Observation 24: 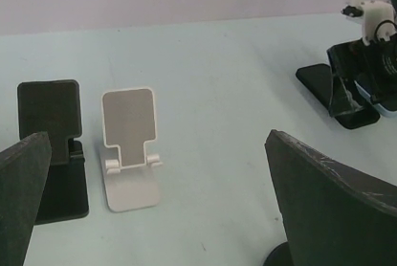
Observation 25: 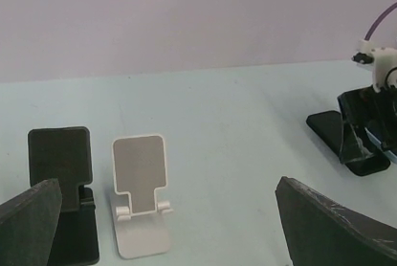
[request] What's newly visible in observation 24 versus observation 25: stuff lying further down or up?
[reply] down
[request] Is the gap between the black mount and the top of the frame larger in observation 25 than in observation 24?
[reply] yes
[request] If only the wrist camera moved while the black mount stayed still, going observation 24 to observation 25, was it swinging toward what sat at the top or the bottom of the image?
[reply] the top
